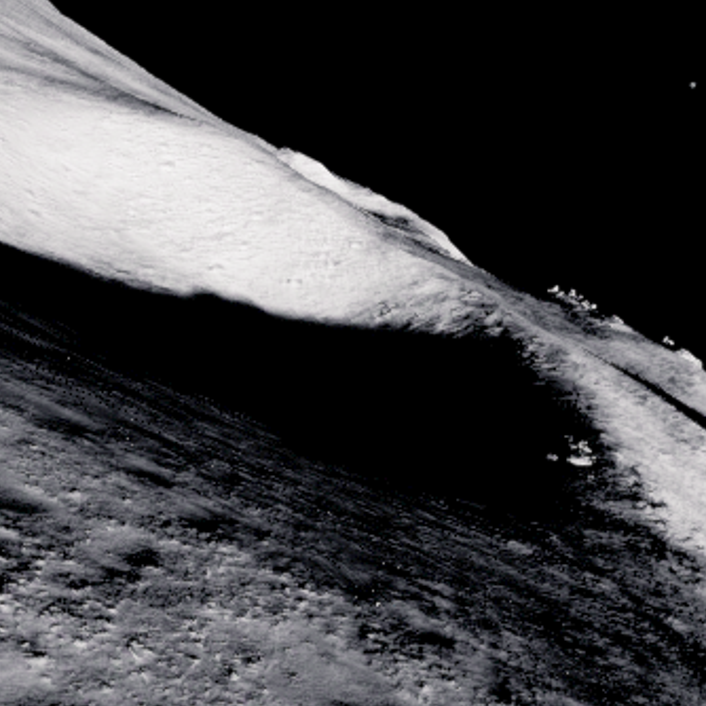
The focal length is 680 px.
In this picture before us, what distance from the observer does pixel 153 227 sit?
281ft

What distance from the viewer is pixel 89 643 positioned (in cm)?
531

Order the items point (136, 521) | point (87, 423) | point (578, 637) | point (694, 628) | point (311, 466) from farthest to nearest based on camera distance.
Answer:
point (694, 628) > point (311, 466) > point (578, 637) > point (87, 423) > point (136, 521)

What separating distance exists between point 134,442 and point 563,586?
1234cm

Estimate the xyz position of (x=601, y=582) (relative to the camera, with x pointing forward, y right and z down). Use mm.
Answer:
(20637, 8151, 7571)

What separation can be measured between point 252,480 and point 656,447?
6137cm

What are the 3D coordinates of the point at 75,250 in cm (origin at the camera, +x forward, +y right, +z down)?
(7549, -2720, -990)

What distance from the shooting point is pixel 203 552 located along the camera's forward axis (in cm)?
743

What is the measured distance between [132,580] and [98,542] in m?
0.56

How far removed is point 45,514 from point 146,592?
121cm

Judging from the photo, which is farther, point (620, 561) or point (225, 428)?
point (620, 561)

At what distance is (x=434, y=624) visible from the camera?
897 cm

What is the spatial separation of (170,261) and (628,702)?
78335mm

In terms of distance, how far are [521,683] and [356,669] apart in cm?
310

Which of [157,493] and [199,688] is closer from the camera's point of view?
[199,688]

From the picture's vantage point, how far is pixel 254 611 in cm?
683

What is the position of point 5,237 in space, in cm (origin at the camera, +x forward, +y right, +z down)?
(6998, -3112, -1016)

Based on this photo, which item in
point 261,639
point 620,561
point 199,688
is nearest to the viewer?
point 199,688

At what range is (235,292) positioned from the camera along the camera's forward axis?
8339cm

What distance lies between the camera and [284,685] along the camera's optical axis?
594cm

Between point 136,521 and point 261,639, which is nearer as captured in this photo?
point 261,639

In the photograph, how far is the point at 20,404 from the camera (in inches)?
343

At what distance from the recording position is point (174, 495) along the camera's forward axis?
8.49m
